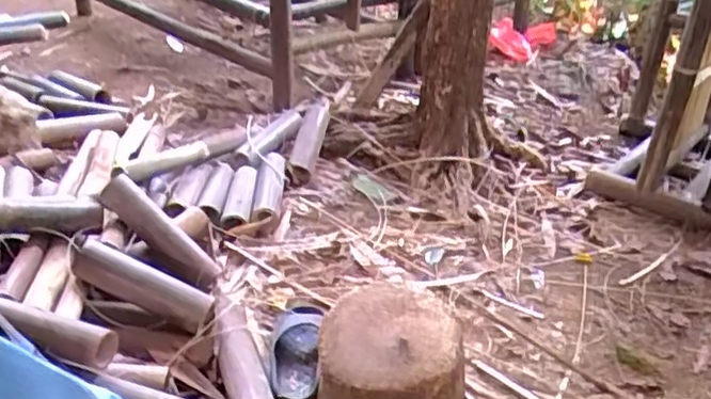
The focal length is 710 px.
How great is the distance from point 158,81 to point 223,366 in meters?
1.484

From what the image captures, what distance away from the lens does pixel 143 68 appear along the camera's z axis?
2614 millimetres

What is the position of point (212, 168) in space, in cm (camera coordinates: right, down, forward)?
(-39.5, -8.7, 196.1)

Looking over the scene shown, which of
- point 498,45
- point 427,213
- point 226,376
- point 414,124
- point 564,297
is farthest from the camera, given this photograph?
point 498,45

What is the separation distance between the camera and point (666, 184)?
7.239ft

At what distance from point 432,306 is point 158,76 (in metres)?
1.663

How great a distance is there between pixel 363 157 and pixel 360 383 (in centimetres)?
98.4

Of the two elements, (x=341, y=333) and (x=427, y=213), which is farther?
(x=427, y=213)

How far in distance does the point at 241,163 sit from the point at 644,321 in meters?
1.123

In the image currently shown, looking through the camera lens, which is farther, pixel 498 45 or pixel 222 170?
pixel 498 45

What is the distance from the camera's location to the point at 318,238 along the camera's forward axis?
5.794ft

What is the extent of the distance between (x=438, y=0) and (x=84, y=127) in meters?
1.057

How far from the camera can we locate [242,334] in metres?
1.402

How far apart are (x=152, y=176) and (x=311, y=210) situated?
16.62 inches

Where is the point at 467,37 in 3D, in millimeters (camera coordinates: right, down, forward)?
(281, -407, 1781)

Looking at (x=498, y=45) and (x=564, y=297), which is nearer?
(x=564, y=297)

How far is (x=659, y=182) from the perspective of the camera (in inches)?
85.54

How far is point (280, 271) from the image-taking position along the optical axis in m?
1.653

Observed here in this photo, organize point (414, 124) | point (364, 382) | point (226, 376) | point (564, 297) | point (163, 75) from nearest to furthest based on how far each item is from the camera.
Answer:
point (364, 382)
point (226, 376)
point (564, 297)
point (414, 124)
point (163, 75)

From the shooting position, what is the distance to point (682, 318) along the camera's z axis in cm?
159.4

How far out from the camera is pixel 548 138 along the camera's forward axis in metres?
2.442

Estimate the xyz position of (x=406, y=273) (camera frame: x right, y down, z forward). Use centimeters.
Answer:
(12.1, 17.7, 169.0)

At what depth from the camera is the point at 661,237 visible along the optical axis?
192.4cm
